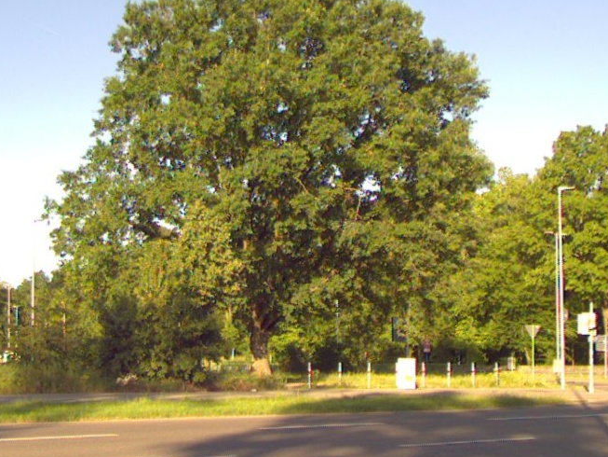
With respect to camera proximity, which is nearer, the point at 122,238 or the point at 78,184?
the point at 122,238

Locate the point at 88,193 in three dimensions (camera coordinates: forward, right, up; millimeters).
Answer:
(47840, -11359, 1862)

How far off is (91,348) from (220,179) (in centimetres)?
1511

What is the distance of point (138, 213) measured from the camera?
50072mm

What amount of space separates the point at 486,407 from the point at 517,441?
327 inches

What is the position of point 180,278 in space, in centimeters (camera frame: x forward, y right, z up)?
(3040, -416, -157)

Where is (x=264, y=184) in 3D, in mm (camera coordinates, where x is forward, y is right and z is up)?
(47586, -2100, 2165)

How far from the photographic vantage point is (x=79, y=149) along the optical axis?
154 feet

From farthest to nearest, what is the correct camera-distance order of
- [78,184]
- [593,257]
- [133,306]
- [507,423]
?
[593,257], [78,184], [133,306], [507,423]

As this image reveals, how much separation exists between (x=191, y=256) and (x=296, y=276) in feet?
43.2

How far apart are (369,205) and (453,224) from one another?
3.98 m

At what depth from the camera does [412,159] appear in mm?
43980

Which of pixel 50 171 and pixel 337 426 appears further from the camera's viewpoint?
pixel 50 171

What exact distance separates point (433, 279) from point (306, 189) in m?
8.02

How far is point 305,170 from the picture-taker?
44618 millimetres

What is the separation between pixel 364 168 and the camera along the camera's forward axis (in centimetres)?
4964

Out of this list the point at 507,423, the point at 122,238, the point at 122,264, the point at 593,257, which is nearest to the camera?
the point at 507,423

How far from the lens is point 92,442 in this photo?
1184cm

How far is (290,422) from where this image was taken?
51.2 ft

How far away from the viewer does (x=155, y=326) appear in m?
29.2

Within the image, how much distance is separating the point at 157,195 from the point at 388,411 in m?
23.5

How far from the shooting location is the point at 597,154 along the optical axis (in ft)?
281
